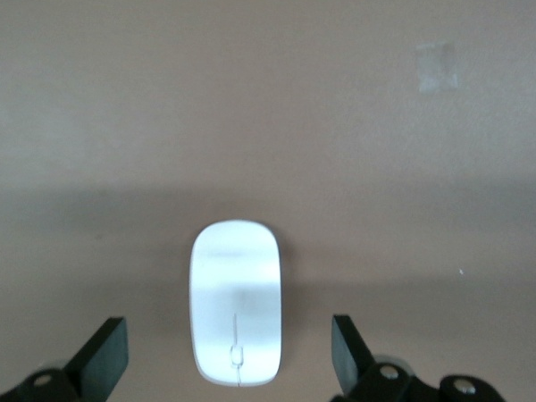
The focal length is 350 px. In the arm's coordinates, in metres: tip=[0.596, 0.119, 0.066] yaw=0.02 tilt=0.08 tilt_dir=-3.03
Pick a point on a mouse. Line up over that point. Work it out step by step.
Mouse: pixel (235, 285)
Spot straight below the gripper: (245, 276)
Gap right in the image ≈ -0.007 m
Gap up in the image ≈ -0.007 m
Image right, in the arm's axes = (cos(yaw), sin(yaw)) = (cos(0.02), sin(0.02)) = (1.000, 0.020)
Image up, in the arm's axes = (-sin(yaw), cos(yaw)) = (-0.020, 1.000)
Move = gap right * image right + gap up * image up = -0.007 * (1.000, 0.020) + (-0.007) * (-0.020, 1.000) = (-0.007, -0.007) m
New position = tip + move = (0.596, 0.119) + (-0.007, -0.007) = (0.589, 0.112) m
Length of the move = sqrt((-0.007)^2 + (-0.007)^2) = 0.010 m
Lined up before moving (within 0.02 m)? 0.010 < 0.02, so yes
